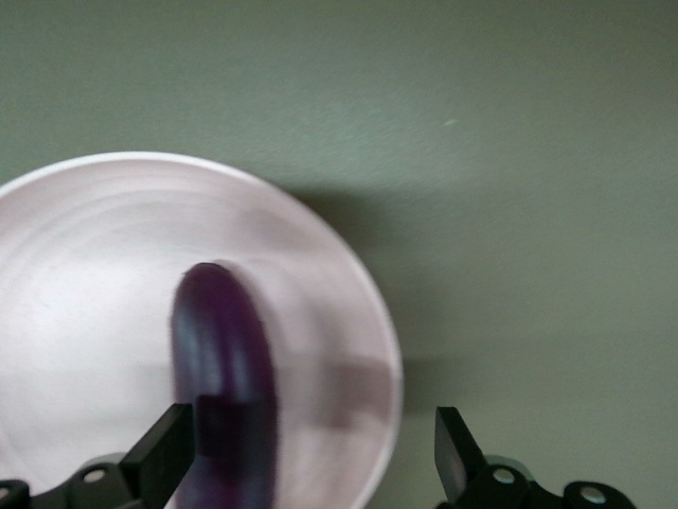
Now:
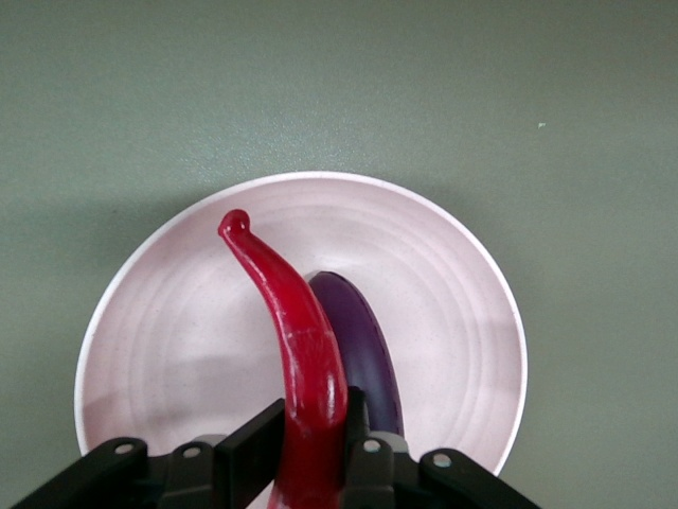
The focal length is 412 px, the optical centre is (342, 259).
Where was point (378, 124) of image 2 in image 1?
[259, 111]
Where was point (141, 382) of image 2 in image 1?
out of view
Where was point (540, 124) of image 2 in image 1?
[448, 124]
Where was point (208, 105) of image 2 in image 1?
[72, 78]
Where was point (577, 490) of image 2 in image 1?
out of view
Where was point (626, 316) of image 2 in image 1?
[541, 348]
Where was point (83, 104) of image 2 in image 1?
out of view
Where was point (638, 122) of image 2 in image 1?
[566, 131]
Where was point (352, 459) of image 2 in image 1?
on the gripper
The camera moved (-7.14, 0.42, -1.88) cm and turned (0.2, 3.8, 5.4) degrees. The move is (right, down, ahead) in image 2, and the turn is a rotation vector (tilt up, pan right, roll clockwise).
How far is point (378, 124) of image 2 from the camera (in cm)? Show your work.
Same point in image 1: (259, 111)
Lens distortion: small
Without the rotation = (259, 111) rotated by (-0.2, -3.8, -5.4) degrees = (216, 120)
Shift in x = 216 - 378 = -162 px
Pixels from centre = 216 - 342 = -126 px
Depth = (focal length * move right - pixels from centre * move ahead) / shift = (412 * (-7.14) - (-126) * (-1.88)) / (-162) = (-2941.68 - 236.88) / (-162) = -3178.56 / (-162) = 19.6 cm
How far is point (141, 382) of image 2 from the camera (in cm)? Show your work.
Same point in image 1: out of view, so can't triangulate
Estimated depth ~ 18.1 cm
